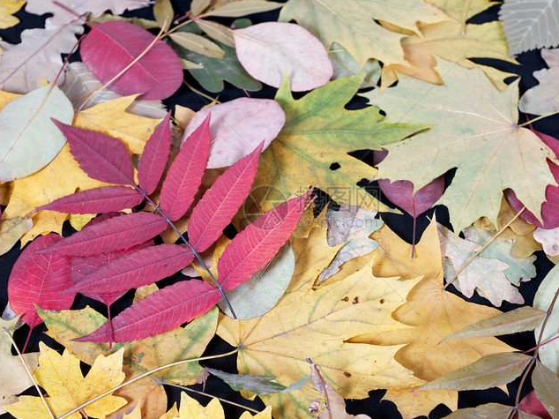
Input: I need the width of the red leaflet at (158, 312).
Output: Probably around 1.8cm.
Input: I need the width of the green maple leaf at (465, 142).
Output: Probably around 10.6cm.
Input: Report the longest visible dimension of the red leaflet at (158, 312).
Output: About 7.2cm, I think.
